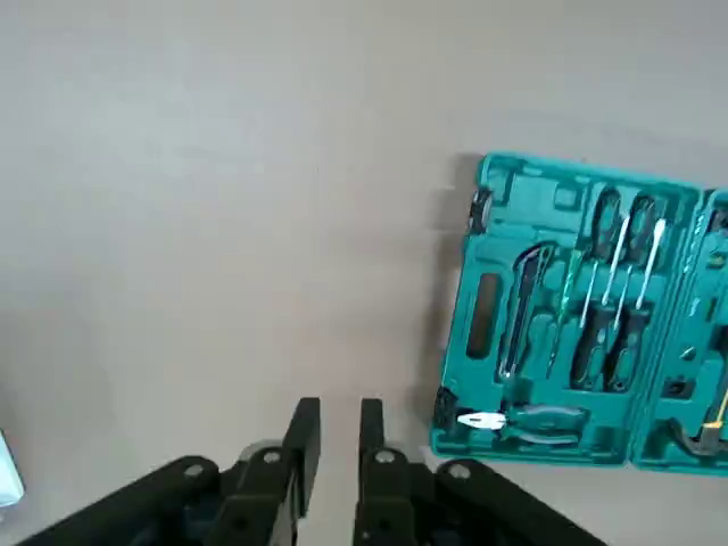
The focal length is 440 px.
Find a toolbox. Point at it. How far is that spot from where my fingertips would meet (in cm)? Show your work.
Where the fingertips would meet: pixel (342, 422), depth ≈ 15.6 cm
Toolbox: pixel (587, 352), depth ≈ 51.6 cm
Ahead = object depth − fingertip depth = 51.6 − 15.6 = 36.0 cm
Right of the fingertips ≈ 26.8 cm
Down from the fingertips ≈ 3.5 cm
Distance = √(ahead² + right² + down²) = √(36.0² + 26.8² + 3.5²) = 45.0 cm
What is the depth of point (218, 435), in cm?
52.6
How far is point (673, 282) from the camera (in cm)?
50.6
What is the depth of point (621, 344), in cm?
51.6
